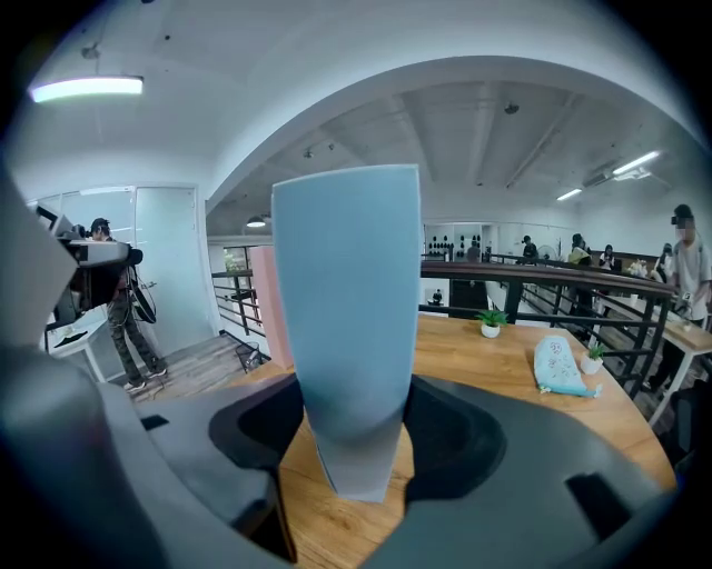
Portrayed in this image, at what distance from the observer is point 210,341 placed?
2060 mm

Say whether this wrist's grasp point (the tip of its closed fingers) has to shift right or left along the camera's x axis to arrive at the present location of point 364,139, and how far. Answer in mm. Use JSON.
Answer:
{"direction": "right", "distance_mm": 192}

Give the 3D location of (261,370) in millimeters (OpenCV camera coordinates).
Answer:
(-255, 215, 401)

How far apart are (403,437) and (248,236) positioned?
619.7 cm

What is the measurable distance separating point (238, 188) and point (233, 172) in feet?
10.67

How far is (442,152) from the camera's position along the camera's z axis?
326.0cm

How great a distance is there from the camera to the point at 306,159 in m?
3.24

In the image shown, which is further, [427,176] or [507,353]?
[427,176]

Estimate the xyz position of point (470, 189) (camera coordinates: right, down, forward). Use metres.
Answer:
(3.912, -3.515, 4.572)

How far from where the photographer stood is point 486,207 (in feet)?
14.92

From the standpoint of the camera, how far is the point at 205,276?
2.00 metres

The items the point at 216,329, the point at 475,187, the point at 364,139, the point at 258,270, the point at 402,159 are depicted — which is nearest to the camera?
the point at 258,270

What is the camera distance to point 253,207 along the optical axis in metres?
4.75

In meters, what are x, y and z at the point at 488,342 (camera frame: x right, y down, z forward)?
(0.432, 0.165, 0.450)

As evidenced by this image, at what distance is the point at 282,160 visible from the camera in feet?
10.01

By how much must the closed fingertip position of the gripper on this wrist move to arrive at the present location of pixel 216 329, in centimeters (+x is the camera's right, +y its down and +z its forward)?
(-219.5, 54.0, 207.9)

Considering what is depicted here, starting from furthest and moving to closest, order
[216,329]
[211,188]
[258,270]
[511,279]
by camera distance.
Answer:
1. [216,329]
2. [211,188]
3. [511,279]
4. [258,270]

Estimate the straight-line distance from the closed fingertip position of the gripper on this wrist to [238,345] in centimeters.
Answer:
255.3

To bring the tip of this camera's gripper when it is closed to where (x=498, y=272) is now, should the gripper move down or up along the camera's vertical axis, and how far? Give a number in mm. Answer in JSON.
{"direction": "up", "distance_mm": 138}

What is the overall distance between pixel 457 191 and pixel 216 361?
7.52 m

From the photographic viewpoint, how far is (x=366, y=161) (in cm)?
371.0

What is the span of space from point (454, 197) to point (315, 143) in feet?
15.92

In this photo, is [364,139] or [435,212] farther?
[435,212]

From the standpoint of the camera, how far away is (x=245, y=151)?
1.21 meters

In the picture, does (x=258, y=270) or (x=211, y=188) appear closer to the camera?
(x=258, y=270)

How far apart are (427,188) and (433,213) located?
0.95 m

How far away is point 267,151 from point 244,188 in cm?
374.7
